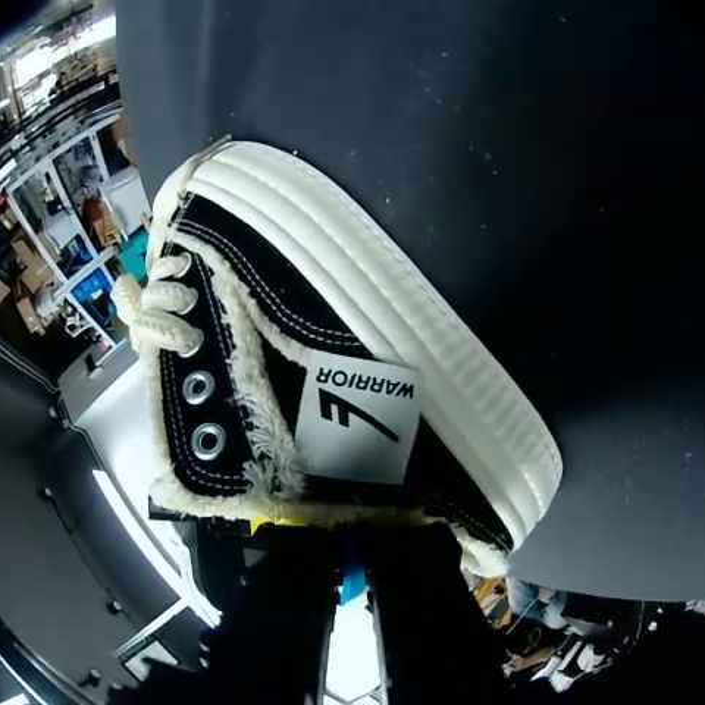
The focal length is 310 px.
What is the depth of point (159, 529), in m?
2.416
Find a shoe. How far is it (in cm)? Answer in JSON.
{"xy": [276, 282], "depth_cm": 9.4}
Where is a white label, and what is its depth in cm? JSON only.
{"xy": [359, 417], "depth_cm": 8.1}
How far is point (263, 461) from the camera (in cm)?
7.8
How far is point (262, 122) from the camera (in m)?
0.096
